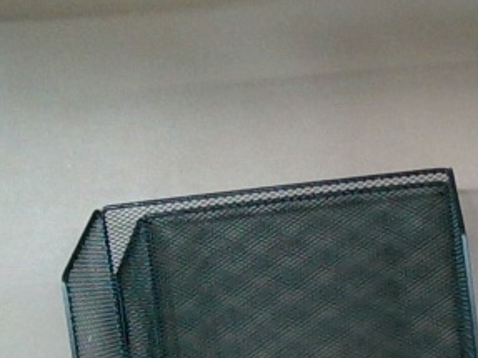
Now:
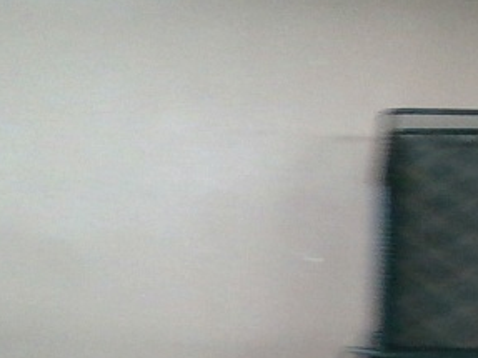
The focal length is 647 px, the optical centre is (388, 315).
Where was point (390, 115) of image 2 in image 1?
[135, 206]
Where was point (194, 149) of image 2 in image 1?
out of view
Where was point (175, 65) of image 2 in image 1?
out of view
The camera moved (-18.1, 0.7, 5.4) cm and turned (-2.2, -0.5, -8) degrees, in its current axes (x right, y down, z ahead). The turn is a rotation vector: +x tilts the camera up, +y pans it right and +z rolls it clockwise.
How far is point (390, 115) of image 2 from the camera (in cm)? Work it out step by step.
In image 1: (135, 206)
Lens distortion: small
Without the rotation = (135, 206) rotated by (2.2, 0.5, 8) degrees = (159, 147)
Parallax in x = 159 - 390 = -231 px
Pixels from centre = 159 - 388 = -229 px
Depth = (focal length * move right - pixels from centre * move ahead) / parallax = (647 * (-18.1) - (-229) * 5.4) / (-231) = (-11710.7 - (-1236.6)) / (-231) = -10474.1 / (-231) = 45.3 cm
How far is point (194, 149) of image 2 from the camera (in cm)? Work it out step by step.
In image 1: out of view, so can't triangulate
Depth by eye ~ 45.9 cm
